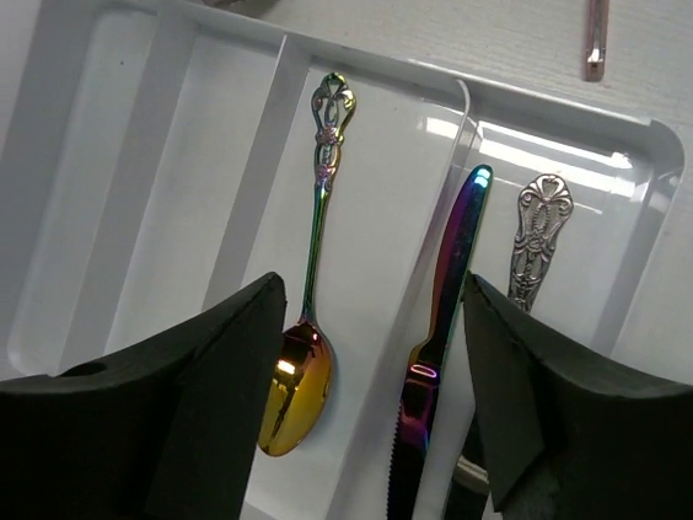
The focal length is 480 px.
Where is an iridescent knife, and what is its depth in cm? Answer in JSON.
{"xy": [424, 369], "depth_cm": 25.5}
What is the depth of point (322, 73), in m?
0.270
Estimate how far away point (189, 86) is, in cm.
29.4
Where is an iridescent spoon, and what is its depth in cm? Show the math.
Location: (301, 375)
Opposite edges: (288, 451), (346, 81)
Apparent size = √((346 − 288)² + (451 − 81)²) = 375 px
True size ≈ 19.8 cm
Distance = focal length × true size ÷ apparent size = 480 × 19.8 ÷ 375 = 25.3 cm
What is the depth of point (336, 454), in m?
0.267
